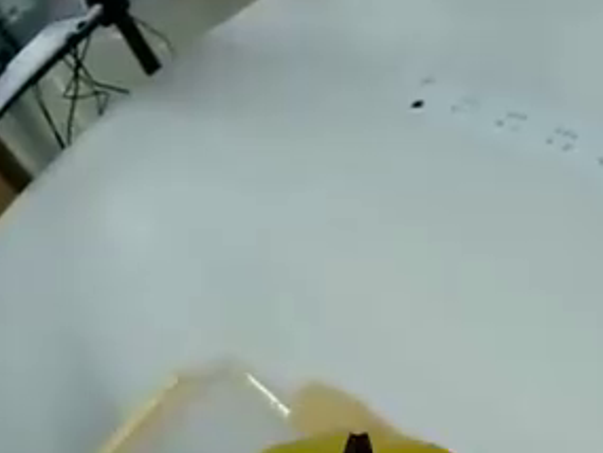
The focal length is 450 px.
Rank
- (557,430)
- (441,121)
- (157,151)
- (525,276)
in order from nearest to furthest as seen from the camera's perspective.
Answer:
(557,430)
(525,276)
(441,121)
(157,151)

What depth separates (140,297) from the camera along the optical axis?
339 mm

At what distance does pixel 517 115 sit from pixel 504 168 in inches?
2.38

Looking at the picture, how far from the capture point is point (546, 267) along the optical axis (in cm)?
22.2

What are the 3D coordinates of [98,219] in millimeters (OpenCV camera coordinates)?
(-220, -9, 449)

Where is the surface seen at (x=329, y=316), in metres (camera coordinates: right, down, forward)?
(0.016, 0.053, 0.262)

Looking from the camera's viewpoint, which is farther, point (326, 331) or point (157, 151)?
point (157, 151)

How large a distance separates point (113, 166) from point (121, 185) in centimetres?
6.0

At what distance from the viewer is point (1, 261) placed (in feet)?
1.661

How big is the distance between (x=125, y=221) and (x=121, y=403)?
198 mm

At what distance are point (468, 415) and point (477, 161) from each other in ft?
0.578

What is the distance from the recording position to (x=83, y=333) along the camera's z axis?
342mm

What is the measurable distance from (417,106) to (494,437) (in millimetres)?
268

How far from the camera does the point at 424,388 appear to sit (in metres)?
0.210

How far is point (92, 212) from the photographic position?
46.6cm

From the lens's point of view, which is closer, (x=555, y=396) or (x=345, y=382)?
(x=555, y=396)

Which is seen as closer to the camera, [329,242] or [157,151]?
[329,242]

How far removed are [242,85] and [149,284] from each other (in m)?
0.276

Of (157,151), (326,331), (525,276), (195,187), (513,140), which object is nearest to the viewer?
(525,276)

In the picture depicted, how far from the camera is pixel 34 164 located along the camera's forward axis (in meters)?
1.859

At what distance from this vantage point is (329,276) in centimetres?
28.0

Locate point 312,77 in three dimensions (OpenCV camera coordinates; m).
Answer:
(0.009, -0.159, 0.459)

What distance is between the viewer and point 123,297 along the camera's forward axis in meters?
0.349
